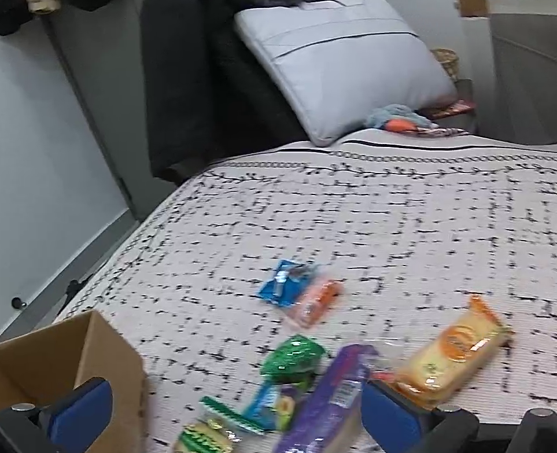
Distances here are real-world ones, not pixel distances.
The direct distance between the spot at pixel 2,109 and the spot at pixel 228,420 works out to 142.9cm.
The spot at pixel 82,176 sits 156.2cm from the camera.
Of the spot at pixel 436,295 and the spot at pixel 347,133, the camera is farther from the spot at pixel 347,133.
The depth at the spot at pixel 143,323 is 46.0cm.
Taking the spot at pixel 228,420 as the reference, the spot at pixel 122,51 is farther away by 101.0cm.
